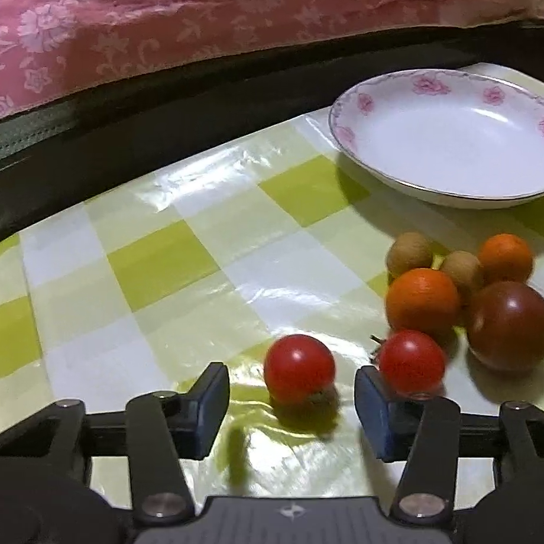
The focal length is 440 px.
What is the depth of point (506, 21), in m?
0.406
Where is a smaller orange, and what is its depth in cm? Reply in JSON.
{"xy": [506, 257], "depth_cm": 19.9}
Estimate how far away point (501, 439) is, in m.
0.086
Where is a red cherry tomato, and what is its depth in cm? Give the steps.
Location: (299, 363)
Edges: (265, 383), (329, 351)
Apparent size = sqrt((329 - 265)^2 + (383 - 351)^2) = 72 px
Real size ≈ 2.8 cm
Depth = focal length * real size / apparent size = 440 * 2.8 / 72 = 17.1 cm
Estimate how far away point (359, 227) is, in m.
0.261
